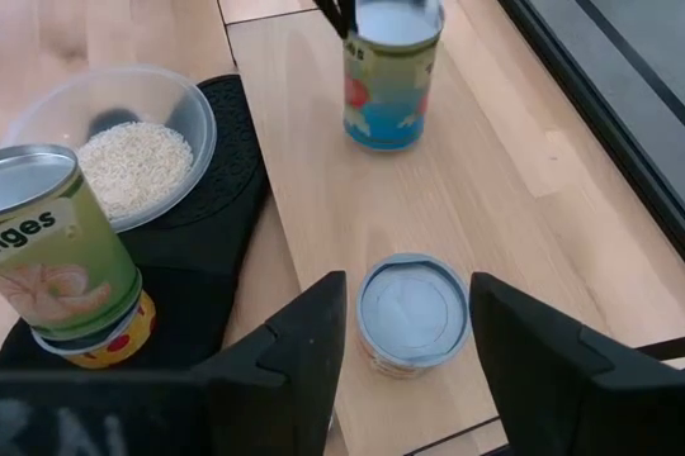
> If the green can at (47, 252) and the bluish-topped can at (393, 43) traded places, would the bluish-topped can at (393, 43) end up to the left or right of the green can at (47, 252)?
Left
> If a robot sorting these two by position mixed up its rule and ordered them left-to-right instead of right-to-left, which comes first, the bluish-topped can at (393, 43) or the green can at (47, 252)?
The green can
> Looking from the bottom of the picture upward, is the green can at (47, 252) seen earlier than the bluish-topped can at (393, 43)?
Yes
